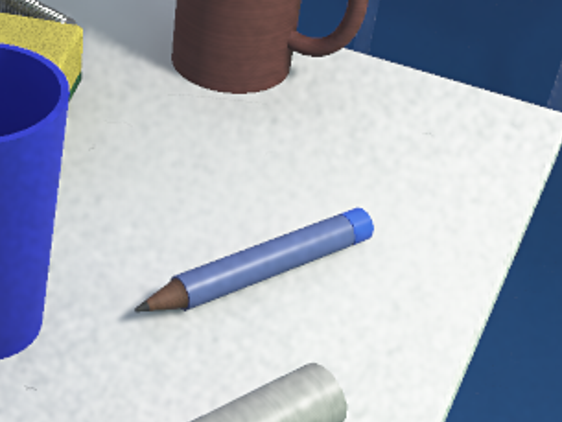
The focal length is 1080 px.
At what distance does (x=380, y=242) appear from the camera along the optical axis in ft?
1.64

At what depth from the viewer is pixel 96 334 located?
0.43 metres

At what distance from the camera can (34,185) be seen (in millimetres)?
360

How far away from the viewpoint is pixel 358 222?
19.16 inches
